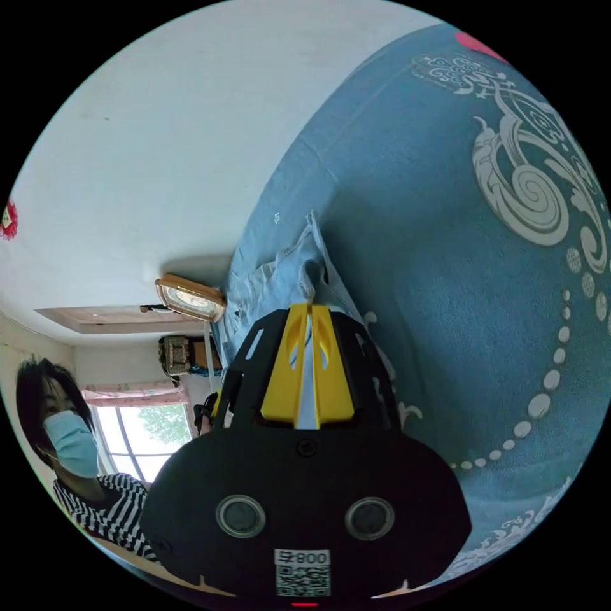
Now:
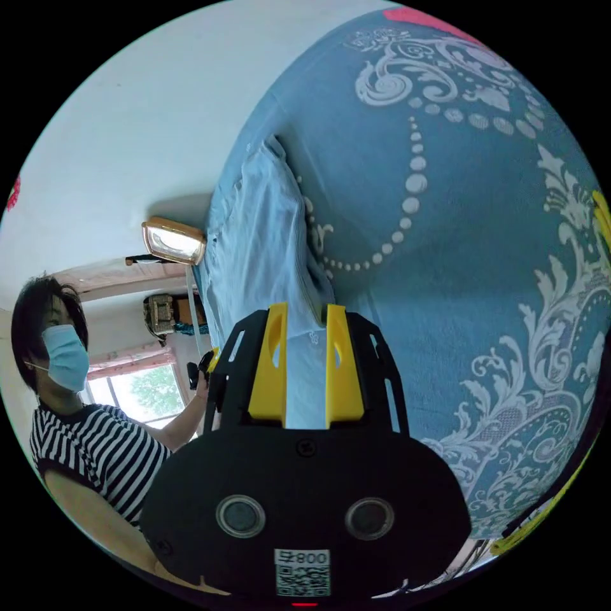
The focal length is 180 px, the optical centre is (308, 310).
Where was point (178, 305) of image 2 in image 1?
[194, 348]
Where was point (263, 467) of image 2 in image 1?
on the gripper
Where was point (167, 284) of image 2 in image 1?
[183, 327]
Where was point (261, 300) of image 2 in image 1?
hidden
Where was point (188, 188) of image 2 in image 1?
[204, 248]
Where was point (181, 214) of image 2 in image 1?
[198, 272]
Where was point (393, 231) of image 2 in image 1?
[489, 450]
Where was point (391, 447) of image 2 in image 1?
on the gripper
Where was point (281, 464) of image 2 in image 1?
on the gripper
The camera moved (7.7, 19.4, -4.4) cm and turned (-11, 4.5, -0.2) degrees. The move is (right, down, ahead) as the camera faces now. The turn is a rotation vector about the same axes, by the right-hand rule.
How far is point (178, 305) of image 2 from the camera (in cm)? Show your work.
Same point in image 1: (194, 348)
Lens distortion: too large to triangulate
Depth by eye ≈ 240.3 cm
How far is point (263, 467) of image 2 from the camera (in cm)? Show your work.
Same point in image 1: it moves with the camera, so can't triangulate
Depth by eye ≈ 3.9 cm
